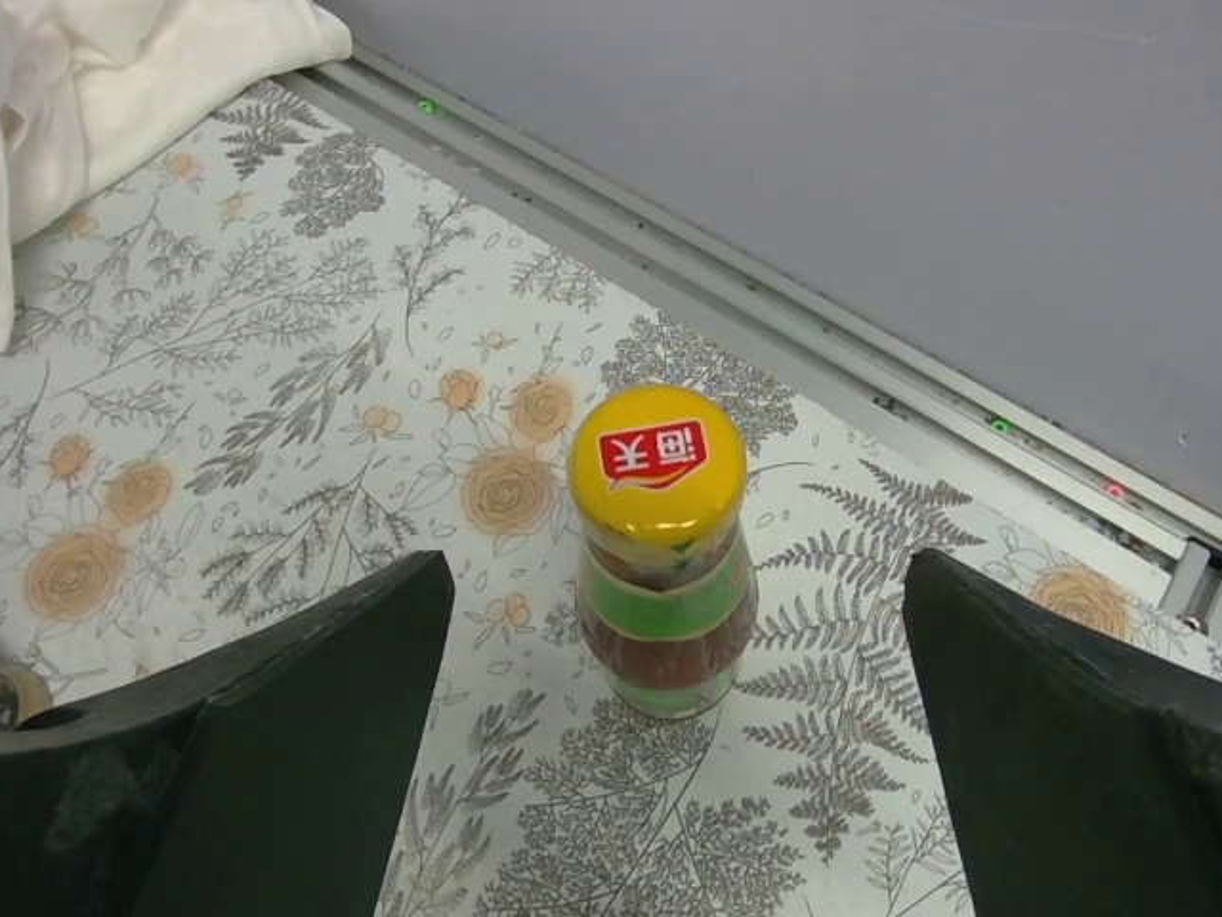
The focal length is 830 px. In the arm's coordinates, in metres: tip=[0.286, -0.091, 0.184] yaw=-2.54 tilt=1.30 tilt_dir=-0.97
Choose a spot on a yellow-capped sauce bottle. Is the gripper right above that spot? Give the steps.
Yellow-capped sauce bottle: pixel (667, 597)
Spot straight below the gripper: (675, 587)
Gap right in the image ≈ -0.002 m
Gap up in the image ≈ 0.002 m
Image right, in the arm's axes = (cos(yaw), sin(yaw)) = (cos(-2.54), sin(-2.54)) = (-0.824, -0.566)
Image up, in the arm's axes = (-sin(yaw), cos(yaw)) = (0.566, -0.824)
Move = gap right * image right + gap up * image up = -0.002 * (-0.824, -0.566) + 0.002 * (0.566, -0.824) = (0.003, -0.001) m
Goal = tip + move = (0.286, -0.091) + (0.003, -0.001) = (0.289, -0.092) m
Length of the move = sqrt(0.003^2 + (-0.001)^2) = 0.003 m
Lined up (within 0.02 m)? 0.003 < 0.02, so yes
